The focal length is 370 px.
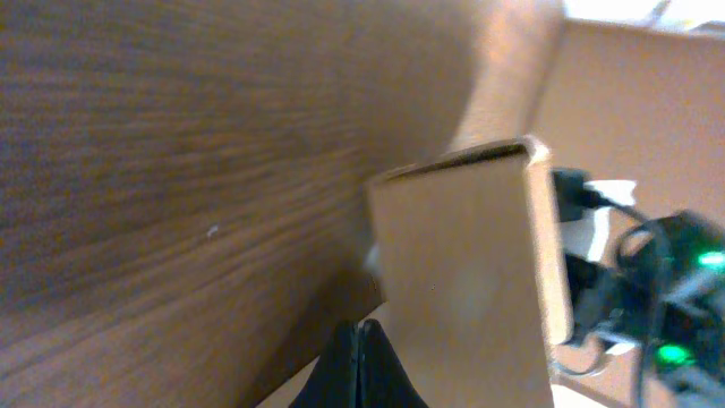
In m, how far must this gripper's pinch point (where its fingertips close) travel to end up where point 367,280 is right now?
0.14

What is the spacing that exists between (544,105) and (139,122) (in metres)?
0.77

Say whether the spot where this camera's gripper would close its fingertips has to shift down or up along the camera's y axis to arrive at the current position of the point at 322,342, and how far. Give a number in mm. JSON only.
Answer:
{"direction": "down", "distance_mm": 44}

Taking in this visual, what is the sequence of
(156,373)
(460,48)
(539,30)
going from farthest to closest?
(539,30)
(460,48)
(156,373)

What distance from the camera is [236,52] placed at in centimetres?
9.6

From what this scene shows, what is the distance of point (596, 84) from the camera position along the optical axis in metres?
0.67

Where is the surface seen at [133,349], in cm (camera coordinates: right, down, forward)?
(-6.4, 3.9, 10.0)

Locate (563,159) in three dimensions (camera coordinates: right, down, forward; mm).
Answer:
(391, -91, 720)

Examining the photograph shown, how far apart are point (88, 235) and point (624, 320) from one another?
1.185 ft

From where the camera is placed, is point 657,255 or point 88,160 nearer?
point 88,160

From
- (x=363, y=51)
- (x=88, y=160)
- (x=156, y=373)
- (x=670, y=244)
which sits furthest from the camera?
(x=670, y=244)

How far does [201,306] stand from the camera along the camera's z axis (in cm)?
11.7

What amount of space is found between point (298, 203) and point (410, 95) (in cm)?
9.4

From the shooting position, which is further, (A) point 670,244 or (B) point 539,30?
(B) point 539,30

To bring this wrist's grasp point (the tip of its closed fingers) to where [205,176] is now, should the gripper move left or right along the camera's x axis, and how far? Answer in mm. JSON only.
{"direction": "left", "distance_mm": 43}

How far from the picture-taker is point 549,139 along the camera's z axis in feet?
2.37

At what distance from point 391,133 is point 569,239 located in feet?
0.63

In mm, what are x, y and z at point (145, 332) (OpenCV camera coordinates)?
(-61, 35, 102)

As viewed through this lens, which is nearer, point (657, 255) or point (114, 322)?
point (114, 322)

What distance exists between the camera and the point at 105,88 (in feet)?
0.24

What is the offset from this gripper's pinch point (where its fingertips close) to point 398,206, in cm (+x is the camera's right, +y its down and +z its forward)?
(1.4, -3.3, 5.3)

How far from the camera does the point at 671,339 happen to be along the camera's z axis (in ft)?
0.95

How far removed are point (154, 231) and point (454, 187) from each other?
3.77 inches

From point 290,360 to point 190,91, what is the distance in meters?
0.14

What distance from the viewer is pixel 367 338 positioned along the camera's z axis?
0.08 metres

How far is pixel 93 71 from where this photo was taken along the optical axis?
0.07 m

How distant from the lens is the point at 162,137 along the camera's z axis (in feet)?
0.29
